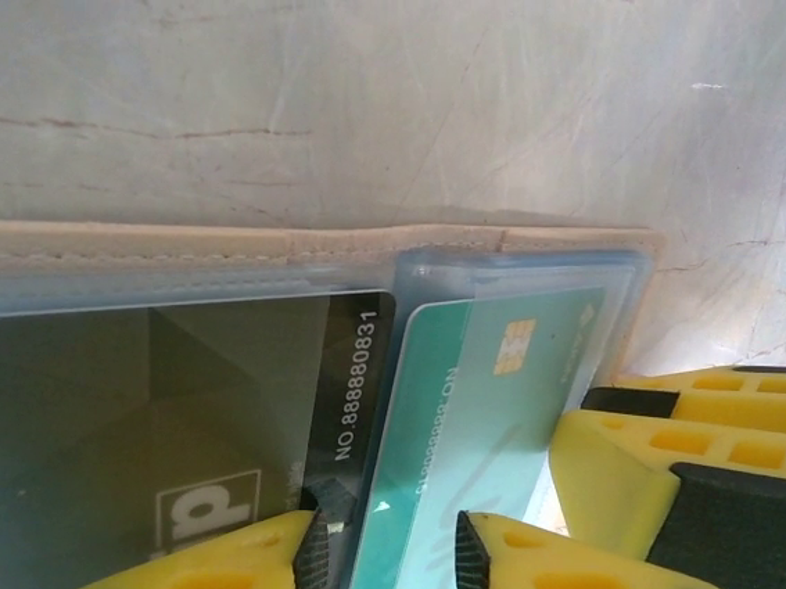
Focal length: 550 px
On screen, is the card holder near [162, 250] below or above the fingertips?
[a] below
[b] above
b
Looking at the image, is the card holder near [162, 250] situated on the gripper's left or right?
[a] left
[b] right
a
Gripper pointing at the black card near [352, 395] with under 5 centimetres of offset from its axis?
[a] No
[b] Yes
b
